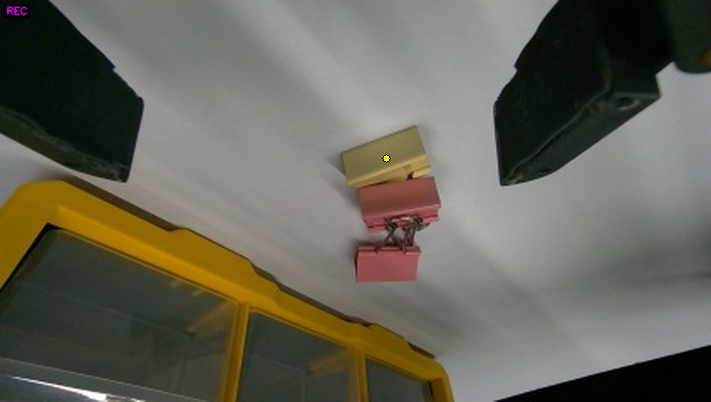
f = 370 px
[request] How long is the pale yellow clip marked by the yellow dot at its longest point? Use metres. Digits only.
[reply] 0.042
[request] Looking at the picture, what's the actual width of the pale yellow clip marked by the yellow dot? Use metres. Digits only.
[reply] 0.022
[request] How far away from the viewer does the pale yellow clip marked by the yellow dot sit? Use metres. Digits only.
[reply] 0.182
